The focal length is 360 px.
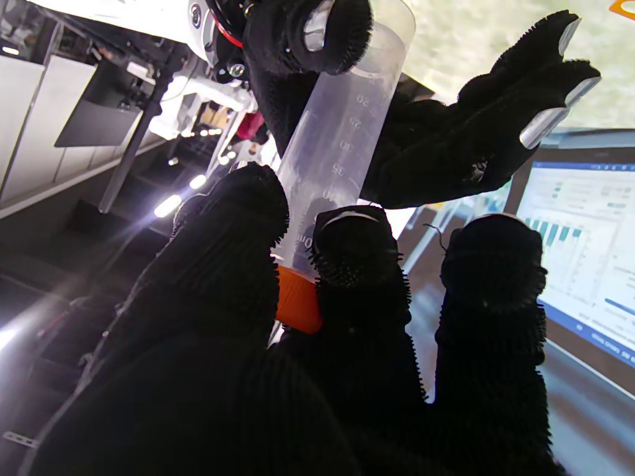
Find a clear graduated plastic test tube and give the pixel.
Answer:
(337, 141)

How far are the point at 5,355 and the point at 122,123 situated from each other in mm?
2715

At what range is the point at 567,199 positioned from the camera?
0.70 meters

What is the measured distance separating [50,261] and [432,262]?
416.3 cm

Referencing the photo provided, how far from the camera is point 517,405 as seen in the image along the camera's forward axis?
9.2cm

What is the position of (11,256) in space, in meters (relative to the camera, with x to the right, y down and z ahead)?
(-3.063, 0.190, 3.443)

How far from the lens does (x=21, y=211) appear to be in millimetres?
3484

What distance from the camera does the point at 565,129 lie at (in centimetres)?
75.2

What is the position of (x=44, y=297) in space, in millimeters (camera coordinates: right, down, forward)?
(-2622, 568, 3326)

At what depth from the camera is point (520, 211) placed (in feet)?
2.57

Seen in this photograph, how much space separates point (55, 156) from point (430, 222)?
421.5cm

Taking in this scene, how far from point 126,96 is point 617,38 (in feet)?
3.89

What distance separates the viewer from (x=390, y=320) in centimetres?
11.3

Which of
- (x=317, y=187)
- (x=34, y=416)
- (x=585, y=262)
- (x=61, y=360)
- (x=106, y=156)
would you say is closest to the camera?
(x=317, y=187)

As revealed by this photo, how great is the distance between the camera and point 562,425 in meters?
0.54

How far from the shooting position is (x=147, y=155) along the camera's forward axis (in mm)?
4587

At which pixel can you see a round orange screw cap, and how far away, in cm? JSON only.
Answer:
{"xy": [298, 298], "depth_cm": 11.7}

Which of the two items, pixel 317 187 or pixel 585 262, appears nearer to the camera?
pixel 317 187

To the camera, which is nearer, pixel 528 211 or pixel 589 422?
pixel 589 422
